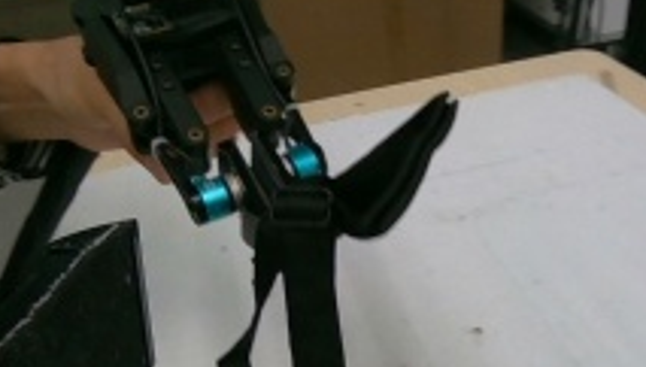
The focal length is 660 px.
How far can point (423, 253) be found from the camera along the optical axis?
0.447 metres

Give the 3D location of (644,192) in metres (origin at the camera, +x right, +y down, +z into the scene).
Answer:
(0.239, 0.007, 0.472)

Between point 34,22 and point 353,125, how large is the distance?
199.2 cm

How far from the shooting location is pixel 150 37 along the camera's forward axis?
274 mm

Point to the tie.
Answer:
(371,177)

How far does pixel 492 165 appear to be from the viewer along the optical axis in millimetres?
536

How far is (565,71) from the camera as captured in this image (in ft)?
2.404

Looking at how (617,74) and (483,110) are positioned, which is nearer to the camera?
(483,110)

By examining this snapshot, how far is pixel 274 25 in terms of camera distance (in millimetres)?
2053

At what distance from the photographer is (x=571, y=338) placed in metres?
0.359

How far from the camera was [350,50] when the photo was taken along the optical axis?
83.82 inches

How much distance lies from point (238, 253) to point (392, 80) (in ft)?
5.865

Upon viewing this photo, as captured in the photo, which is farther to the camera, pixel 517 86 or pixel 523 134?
pixel 517 86

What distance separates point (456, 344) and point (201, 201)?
194 millimetres

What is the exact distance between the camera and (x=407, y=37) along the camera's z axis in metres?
2.145

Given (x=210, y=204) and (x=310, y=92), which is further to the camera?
(x=310, y=92)

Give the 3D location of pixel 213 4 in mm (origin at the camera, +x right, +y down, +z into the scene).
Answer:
(-45, -75, 287)

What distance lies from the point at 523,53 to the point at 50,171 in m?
2.214
